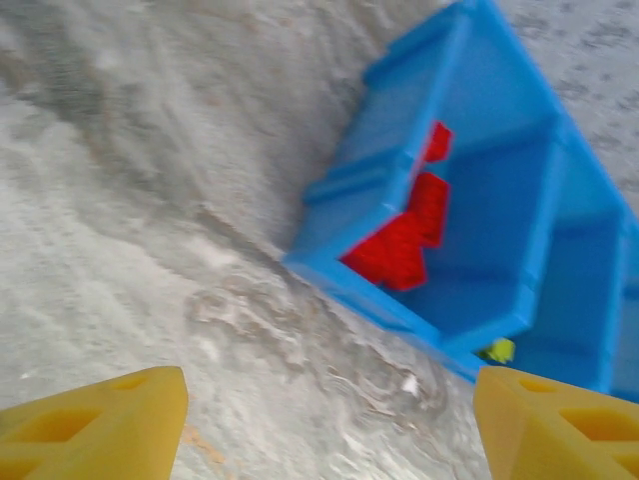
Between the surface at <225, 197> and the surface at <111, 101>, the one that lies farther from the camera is the surface at <225, 197>.
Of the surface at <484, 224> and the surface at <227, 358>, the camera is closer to the surface at <227, 358>.
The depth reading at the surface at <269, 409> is 28.4 cm.
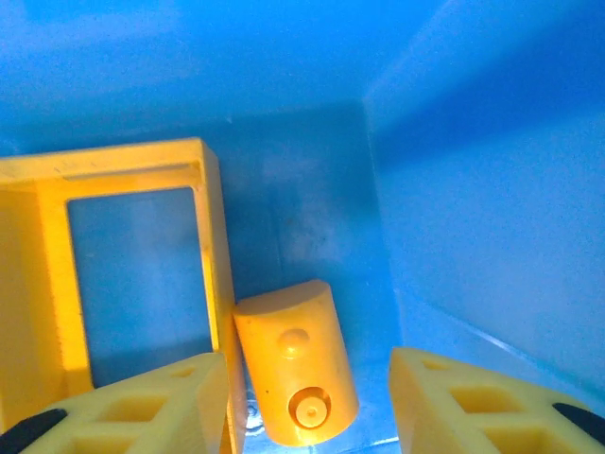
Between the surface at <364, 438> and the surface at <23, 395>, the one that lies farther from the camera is the surface at <364, 438>.
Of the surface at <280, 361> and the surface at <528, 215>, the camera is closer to the surface at <528, 215>.
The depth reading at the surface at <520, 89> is 6.5 cm.
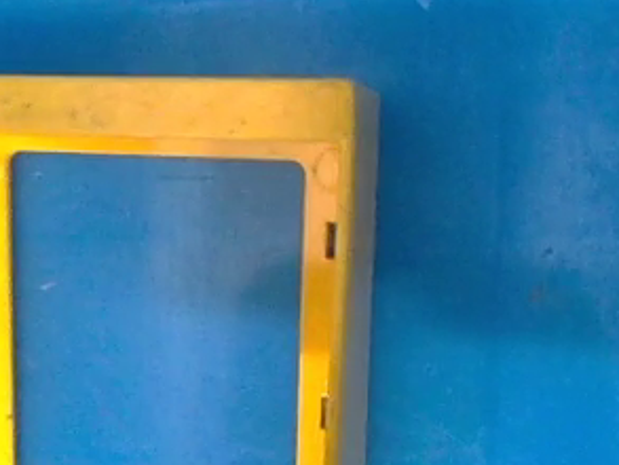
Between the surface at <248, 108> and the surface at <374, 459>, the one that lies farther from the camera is the surface at <374, 459>.
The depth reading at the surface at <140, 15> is 11.6 cm.
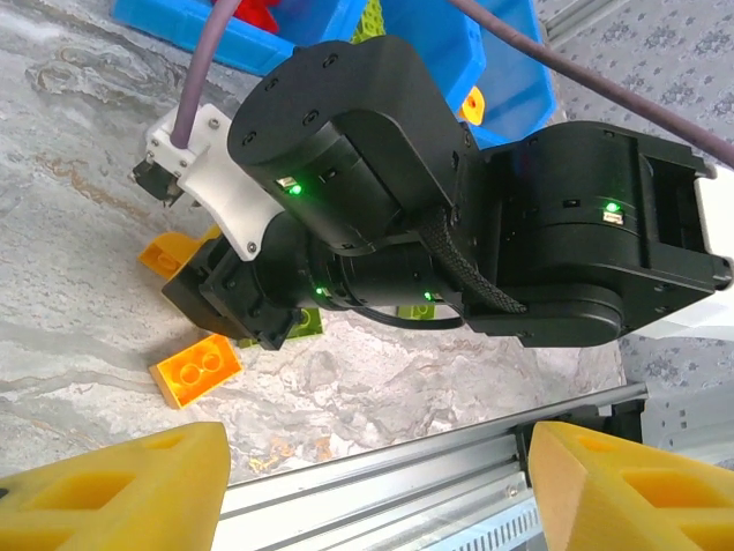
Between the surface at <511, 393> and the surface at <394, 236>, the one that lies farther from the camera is the surface at <511, 393>.
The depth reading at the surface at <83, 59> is 31.4 cm.
